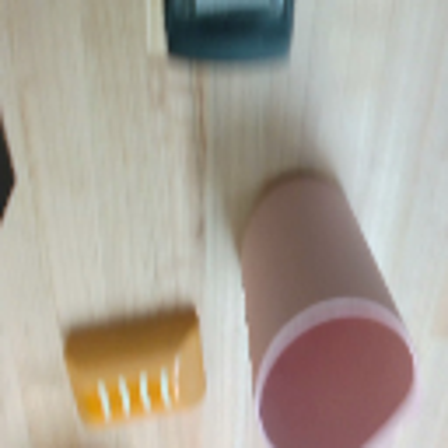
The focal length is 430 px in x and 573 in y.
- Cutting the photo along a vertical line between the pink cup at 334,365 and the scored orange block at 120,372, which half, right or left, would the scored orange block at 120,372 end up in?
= left
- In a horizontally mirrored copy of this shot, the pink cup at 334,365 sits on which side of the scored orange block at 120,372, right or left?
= left
